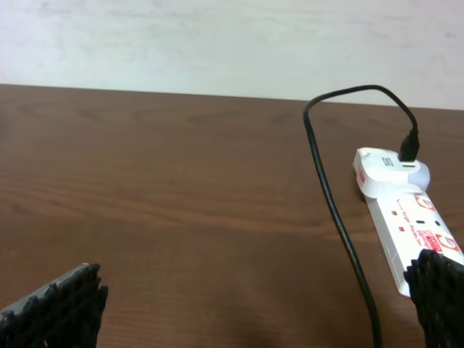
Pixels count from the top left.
1. need to line the fingers up with the white adapter at 393,182, which way, left or right?
A. right B. left
A
2. Going 330 millimeters along the direction the fingers point: short of the white adapter at 393,182 still?
A. No B. Yes
A
